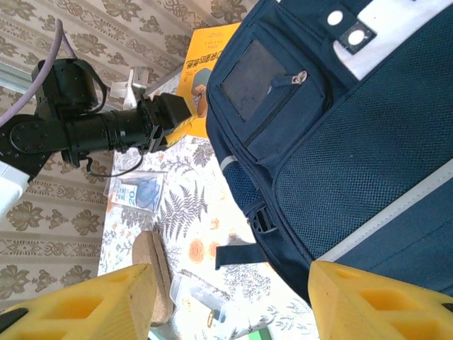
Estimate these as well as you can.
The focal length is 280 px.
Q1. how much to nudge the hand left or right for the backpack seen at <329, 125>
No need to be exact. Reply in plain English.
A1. Taken left-right from the claw, the backpack seen at <329, 125> is located 9 centimetres to the right.

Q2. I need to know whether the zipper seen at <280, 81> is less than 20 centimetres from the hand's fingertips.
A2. No

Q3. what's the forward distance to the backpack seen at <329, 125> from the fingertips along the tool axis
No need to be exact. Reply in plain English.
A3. The backpack seen at <329, 125> lies ahead of the gripper tips, along the gripper axis, by 17 centimetres.

